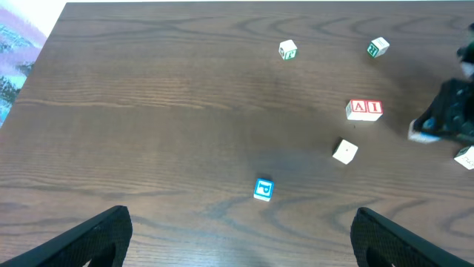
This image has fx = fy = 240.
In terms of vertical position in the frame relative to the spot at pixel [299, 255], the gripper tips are further up.
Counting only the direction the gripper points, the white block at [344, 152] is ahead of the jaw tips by 31.2 centimeters.
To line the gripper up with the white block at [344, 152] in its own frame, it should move 19.5 centimeters to the right and 15.3 centimeters down.
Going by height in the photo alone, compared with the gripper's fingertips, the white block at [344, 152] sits higher.
